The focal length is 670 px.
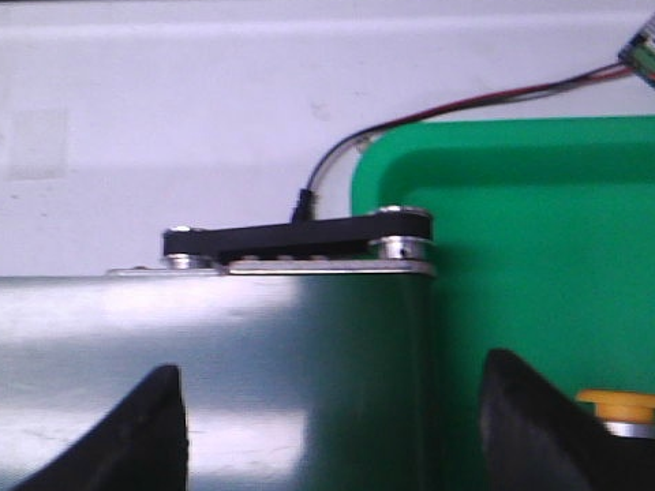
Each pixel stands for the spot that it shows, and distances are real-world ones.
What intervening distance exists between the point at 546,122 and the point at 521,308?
89 mm

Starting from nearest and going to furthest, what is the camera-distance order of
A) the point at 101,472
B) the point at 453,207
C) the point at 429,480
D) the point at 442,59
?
the point at 101,472
the point at 429,480
the point at 453,207
the point at 442,59

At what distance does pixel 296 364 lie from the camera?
255mm

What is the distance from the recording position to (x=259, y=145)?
0.35 m

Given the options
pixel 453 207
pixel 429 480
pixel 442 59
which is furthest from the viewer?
pixel 442 59

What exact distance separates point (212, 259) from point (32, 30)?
0.643 ft

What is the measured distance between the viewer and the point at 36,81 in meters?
0.37

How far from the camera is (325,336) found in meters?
0.26

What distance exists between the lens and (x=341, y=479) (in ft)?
0.80

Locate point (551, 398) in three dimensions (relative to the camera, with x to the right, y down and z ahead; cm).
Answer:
(3.1, 2.1, 9.5)

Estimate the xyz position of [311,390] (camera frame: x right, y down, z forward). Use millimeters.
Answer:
(-6, 54, 252)

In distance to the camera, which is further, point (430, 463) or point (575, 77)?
point (575, 77)

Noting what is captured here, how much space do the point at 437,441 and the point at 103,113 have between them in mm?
245

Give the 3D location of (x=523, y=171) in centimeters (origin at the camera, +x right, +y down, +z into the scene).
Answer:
(9.6, -3.6, 32.9)

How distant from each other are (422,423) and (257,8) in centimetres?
25.2

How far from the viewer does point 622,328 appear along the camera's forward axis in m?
0.32

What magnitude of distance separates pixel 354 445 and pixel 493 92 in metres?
0.20

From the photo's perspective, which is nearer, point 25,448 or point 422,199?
point 25,448

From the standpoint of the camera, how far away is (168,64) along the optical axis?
37.2 cm

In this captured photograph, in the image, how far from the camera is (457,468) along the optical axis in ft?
0.99

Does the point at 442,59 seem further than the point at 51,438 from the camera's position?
Yes

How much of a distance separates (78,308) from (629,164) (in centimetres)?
25.7

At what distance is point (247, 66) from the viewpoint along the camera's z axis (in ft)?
1.21
